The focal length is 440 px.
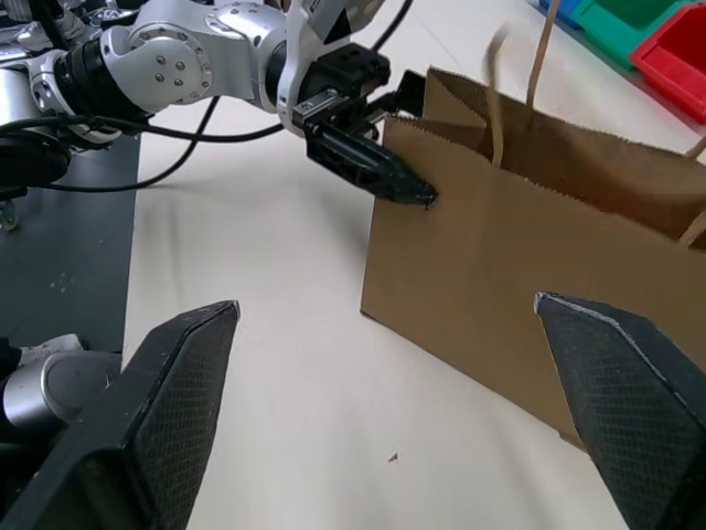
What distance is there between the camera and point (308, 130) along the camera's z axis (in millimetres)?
230

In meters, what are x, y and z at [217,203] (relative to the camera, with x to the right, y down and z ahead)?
(-0.112, -0.053, 0.378)

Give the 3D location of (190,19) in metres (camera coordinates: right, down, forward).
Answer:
(-0.094, -0.147, 0.258)

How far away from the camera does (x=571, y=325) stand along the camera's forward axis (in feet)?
0.292

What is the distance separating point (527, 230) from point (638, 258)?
43 millimetres

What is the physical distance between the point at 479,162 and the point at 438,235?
0.160ft

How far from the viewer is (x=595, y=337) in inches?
3.15

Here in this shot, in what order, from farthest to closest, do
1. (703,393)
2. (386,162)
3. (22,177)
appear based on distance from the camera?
(22,177)
(386,162)
(703,393)

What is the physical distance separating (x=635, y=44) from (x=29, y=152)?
62.6cm

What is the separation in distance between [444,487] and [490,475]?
0.092 feet

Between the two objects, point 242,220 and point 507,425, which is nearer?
point 507,425

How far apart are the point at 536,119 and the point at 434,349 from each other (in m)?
0.152

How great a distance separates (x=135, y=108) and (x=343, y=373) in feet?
0.747

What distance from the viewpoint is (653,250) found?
0.163 meters

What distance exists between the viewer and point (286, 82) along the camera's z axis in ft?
0.793

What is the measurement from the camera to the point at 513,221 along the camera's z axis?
0.195 metres

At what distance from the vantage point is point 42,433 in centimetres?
35.2

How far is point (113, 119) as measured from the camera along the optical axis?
29.5cm

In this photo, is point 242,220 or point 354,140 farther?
point 242,220

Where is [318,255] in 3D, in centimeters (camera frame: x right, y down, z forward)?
(-2.3, -0.7, 34.3)

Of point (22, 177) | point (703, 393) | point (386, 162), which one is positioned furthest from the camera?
point (22, 177)

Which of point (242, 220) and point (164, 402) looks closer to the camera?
point (164, 402)

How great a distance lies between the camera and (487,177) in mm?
192
